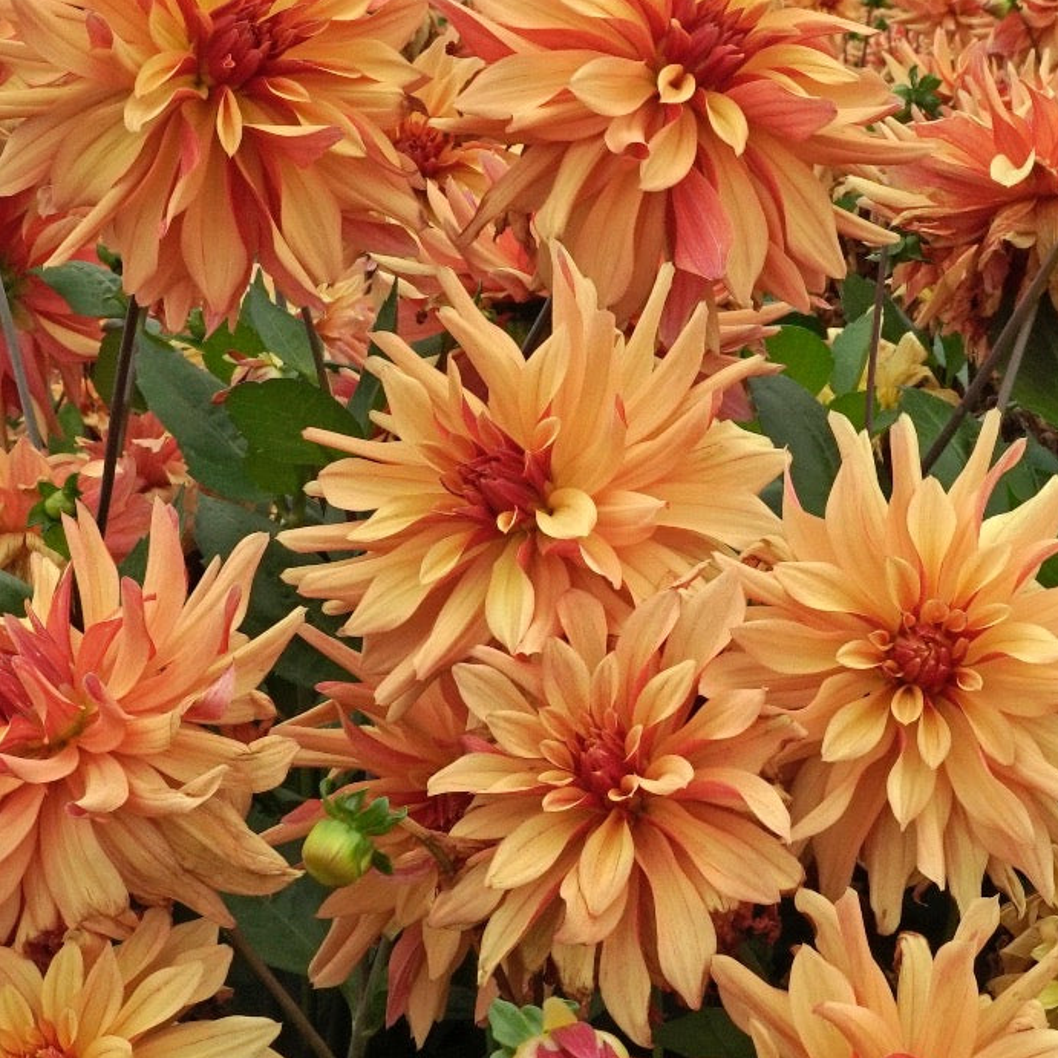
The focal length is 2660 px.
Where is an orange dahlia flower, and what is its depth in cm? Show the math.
Pixel: (939, 674)
Edges: (891, 431), (976, 897)
Apparent size = √((976 - 891)² + (897 - 431)²) = 474 px
Physical size ≈ 13.1 cm
Depth = focal length × physical size / apparent size = 2660 × 13.1 / 474 = 73.5 cm
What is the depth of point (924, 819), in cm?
72.6
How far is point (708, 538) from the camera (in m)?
0.753
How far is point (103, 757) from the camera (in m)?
0.729
